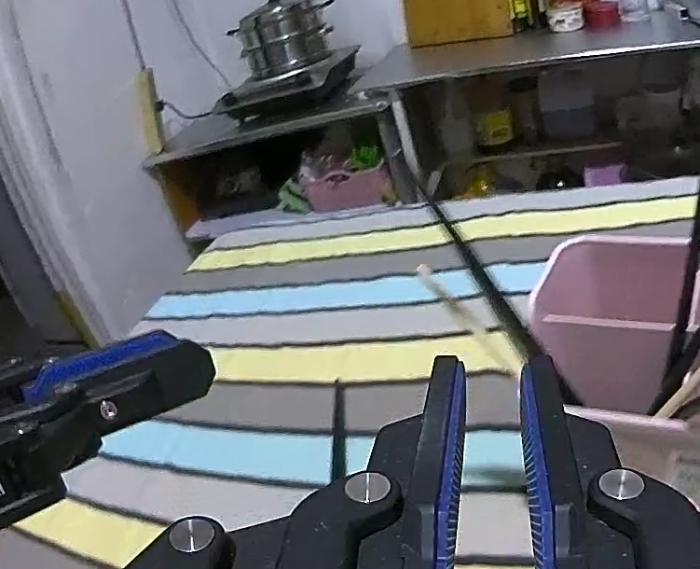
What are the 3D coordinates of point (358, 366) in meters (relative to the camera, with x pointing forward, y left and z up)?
(0.481, -0.006, -0.068)

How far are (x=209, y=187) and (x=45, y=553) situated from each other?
55.71 inches

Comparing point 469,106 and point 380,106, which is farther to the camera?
point 469,106

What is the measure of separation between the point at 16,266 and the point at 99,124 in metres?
0.953

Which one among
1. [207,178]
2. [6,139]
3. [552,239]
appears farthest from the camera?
[207,178]

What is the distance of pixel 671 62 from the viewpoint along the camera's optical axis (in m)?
1.332

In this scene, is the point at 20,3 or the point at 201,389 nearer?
the point at 201,389

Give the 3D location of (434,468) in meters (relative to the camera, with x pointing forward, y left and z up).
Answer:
(0.088, -0.013, -0.030)

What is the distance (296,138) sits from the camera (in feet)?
5.206

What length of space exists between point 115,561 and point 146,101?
1.372m

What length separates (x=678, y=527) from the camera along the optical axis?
64 millimetres

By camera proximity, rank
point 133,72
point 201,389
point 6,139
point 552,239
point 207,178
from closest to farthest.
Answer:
1. point 201,389
2. point 552,239
3. point 6,139
4. point 133,72
5. point 207,178

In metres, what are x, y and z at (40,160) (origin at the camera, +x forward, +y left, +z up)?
(1.271, 0.797, 0.278)

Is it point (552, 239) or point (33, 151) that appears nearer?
point (552, 239)

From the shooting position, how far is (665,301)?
26.9 cm

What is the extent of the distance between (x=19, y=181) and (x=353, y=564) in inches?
61.28

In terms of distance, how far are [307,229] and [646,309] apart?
0.524 meters

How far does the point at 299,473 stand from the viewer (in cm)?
40.1

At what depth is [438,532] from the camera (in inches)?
3.04

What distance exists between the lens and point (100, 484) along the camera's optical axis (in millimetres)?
451

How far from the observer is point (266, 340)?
56.0 centimetres

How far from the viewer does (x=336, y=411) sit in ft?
1.455

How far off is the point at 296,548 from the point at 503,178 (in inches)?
67.00
